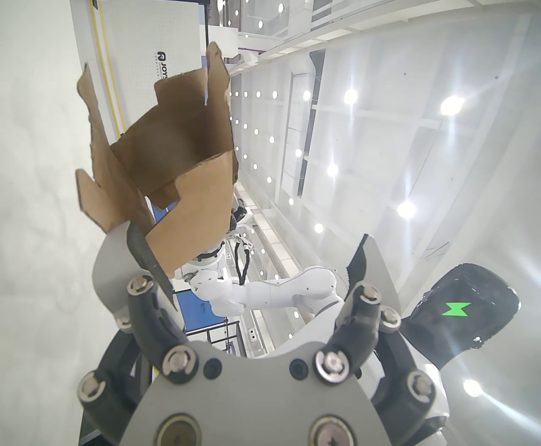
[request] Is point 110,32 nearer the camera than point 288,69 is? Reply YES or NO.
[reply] YES
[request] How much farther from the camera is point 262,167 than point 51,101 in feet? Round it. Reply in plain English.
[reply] It's 24 ft deeper.
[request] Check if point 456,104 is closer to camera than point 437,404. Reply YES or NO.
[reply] NO
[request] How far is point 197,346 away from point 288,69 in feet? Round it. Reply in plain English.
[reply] Close to 25 ft.
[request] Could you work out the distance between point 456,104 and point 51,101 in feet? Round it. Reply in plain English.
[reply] Just about 15 ft.
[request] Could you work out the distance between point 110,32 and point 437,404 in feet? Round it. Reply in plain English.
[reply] Estimated: 11 ft.
